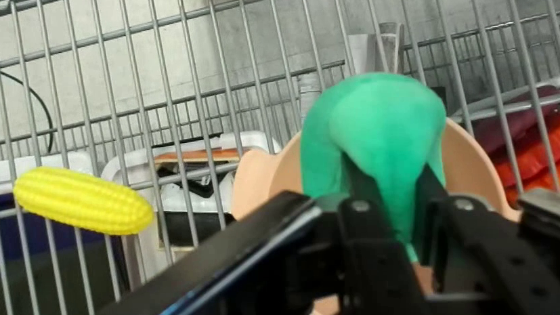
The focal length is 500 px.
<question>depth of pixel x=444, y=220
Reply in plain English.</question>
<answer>From where the picture was taken, pixel x=444, y=220 is about 122 millimeters away.</answer>
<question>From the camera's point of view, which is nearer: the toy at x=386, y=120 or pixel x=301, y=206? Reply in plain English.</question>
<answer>From the camera's viewpoint, the closer of the toy at x=386, y=120 and pixel x=301, y=206 is pixel x=301, y=206.</answer>
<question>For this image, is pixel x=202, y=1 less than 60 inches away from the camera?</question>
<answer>Yes.</answer>
